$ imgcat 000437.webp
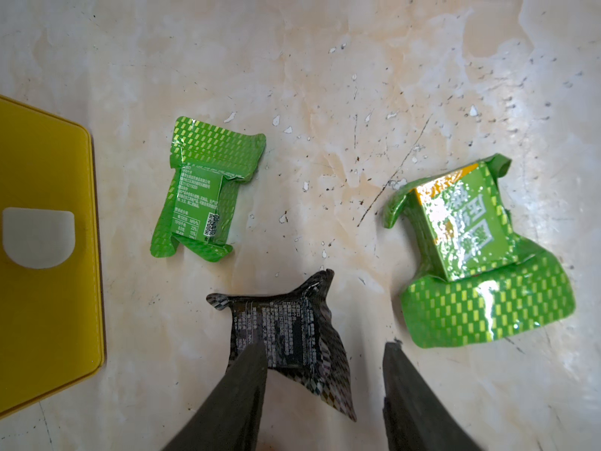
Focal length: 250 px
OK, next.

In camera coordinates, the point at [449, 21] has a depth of 12.7 cm.
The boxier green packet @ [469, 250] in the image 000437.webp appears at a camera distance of 10.2 cm.
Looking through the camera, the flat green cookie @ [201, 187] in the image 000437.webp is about 16.0 cm away.
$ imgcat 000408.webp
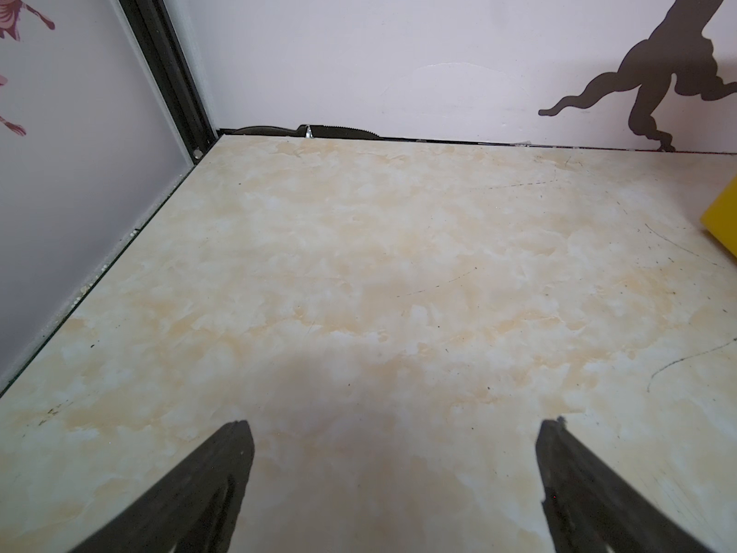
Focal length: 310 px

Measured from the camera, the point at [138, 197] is 36.0 cm away.
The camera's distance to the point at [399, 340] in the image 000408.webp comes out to 20.7 cm.
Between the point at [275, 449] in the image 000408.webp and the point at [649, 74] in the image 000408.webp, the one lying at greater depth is the point at [649, 74] in the image 000408.webp.
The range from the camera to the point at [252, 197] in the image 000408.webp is 30.8 cm.
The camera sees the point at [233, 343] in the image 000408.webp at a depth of 20.9 cm.
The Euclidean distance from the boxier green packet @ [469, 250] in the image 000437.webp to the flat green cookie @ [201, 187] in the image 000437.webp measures 14.8 cm.
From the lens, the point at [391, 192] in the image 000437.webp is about 13.4 cm away.
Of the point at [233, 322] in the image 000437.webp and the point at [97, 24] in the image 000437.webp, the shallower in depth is the point at [233, 322] in the image 000437.webp.
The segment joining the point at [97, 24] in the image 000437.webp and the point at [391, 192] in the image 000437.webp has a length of 30.7 cm.
